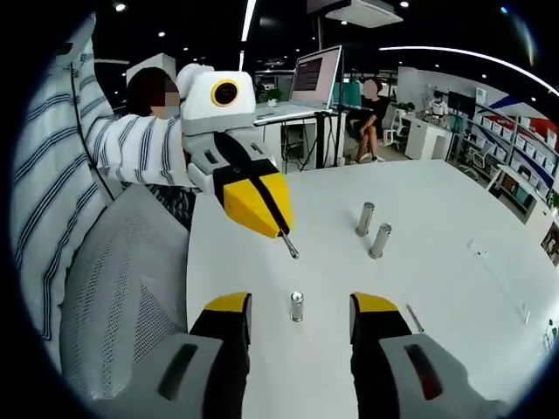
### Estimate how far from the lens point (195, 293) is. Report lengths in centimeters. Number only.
24.2

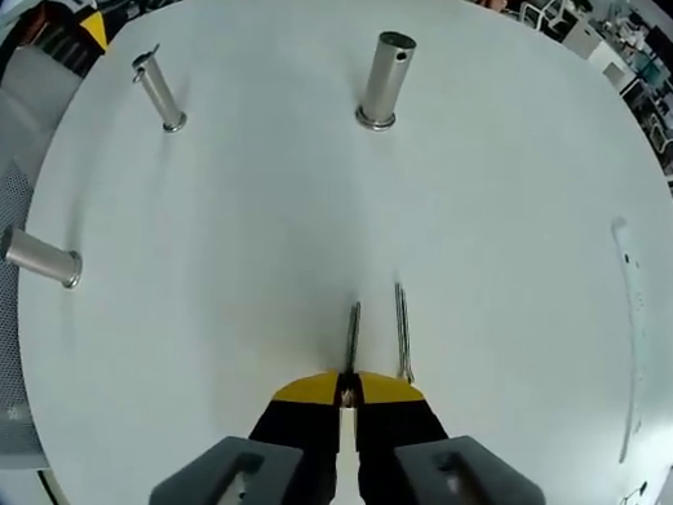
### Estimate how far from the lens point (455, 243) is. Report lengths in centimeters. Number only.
14.8

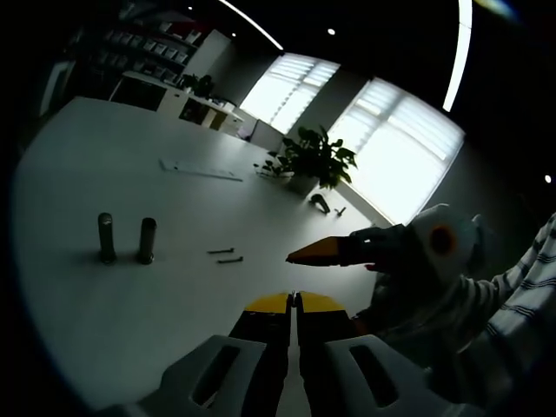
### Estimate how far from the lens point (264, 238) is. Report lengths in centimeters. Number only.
42.4

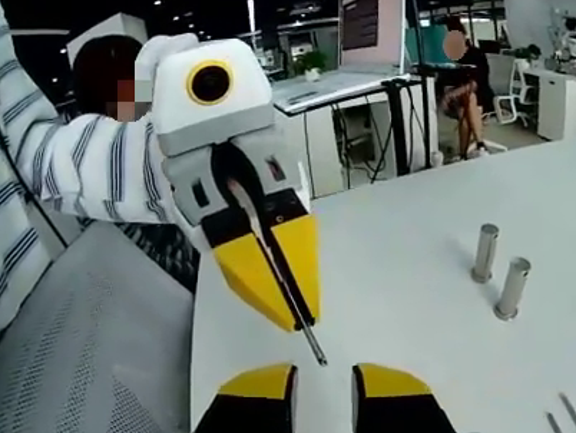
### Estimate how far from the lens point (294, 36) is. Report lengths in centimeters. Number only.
466.3

